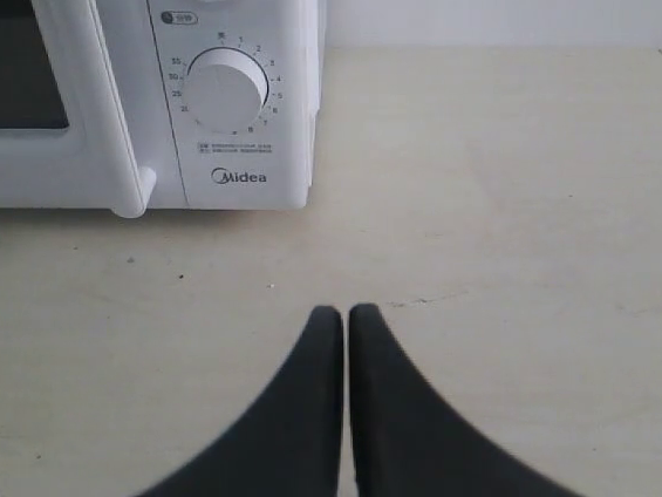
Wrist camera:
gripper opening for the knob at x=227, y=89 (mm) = 44
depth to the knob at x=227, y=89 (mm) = 322
